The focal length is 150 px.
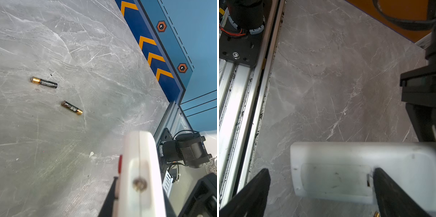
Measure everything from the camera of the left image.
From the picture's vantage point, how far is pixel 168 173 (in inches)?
19.43

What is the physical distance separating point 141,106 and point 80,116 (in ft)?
0.79

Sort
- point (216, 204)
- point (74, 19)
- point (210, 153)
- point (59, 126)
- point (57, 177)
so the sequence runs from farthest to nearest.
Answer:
point (74, 19) → point (210, 153) → point (59, 126) → point (57, 177) → point (216, 204)

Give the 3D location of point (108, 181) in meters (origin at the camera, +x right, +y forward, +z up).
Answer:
(0.003, 0.343, -0.147)

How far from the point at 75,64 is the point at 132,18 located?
454 mm

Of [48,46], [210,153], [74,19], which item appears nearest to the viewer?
[48,46]

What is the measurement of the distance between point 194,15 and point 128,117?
0.47 metres

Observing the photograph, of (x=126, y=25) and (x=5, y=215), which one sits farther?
(x=126, y=25)

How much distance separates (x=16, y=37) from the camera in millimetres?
310

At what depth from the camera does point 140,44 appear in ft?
2.30

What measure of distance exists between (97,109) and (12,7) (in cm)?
24.9

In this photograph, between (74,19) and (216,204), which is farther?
(74,19)

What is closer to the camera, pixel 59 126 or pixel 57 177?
pixel 57 177

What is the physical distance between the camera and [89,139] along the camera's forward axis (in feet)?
1.13

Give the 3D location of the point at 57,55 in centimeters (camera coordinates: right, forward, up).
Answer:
(-10.8, 35.4, 10.9)

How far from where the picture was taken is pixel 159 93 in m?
0.63

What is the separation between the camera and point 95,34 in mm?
464

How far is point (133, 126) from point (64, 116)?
0.678ft

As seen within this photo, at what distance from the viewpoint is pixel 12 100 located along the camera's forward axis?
10.87 inches

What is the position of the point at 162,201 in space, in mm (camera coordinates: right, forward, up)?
(22, 60, -35)

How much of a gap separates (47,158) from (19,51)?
18.6cm

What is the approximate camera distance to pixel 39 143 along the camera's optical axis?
0.28m

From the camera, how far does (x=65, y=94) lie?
0.34 meters
